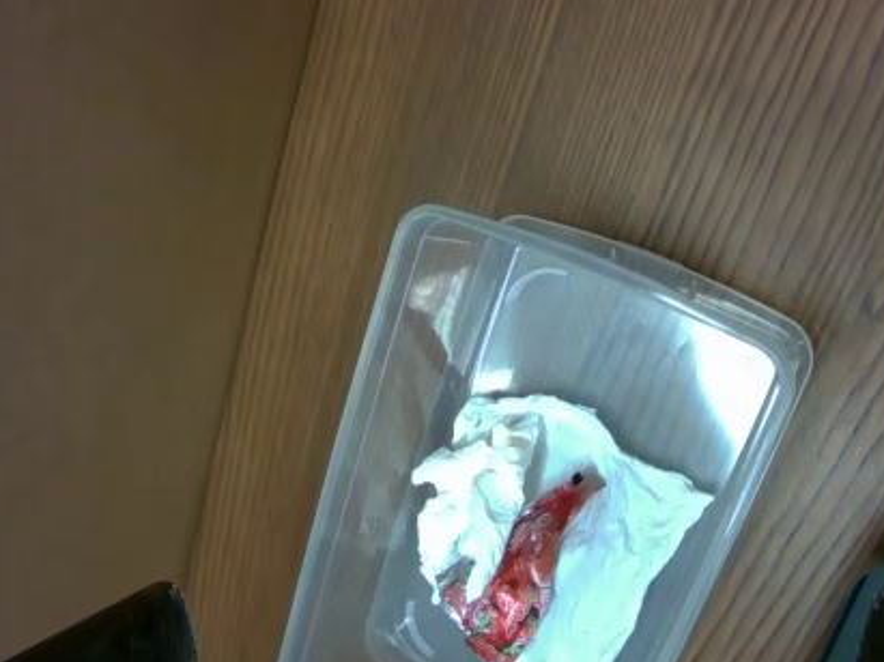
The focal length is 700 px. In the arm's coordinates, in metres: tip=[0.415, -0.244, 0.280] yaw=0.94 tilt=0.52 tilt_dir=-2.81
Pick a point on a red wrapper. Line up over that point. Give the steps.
Red wrapper: at (497, 617)
Going straight down, the gripper lands at: (766, 366)
Gap right in the picture ≈ -0.139 m
Gap up in the picture ≈ -0.156 m
Picture right, in the arm's axes = (cos(yaw), sin(yaw)) = (cos(0.94), sin(0.94)) = (0.590, 0.808)
Picture up, in the arm's axes = (-sin(yaw), cos(yaw)) = (-0.808, 0.590)
Move = gap right · picture right + gap up · picture up = -0.139 · (0.590, 0.808) + (-0.156) · (-0.808, 0.590) = (0.044, -0.204) m
Target = tip + move = (0.415, -0.244) + (0.044, -0.204) = (0.459, -0.448) m
Length of the move = √(0.044² + (-0.204)²) = 0.209 m
Already lined up (within 0.02 m)? 0.209 ≥ 0.02, so no
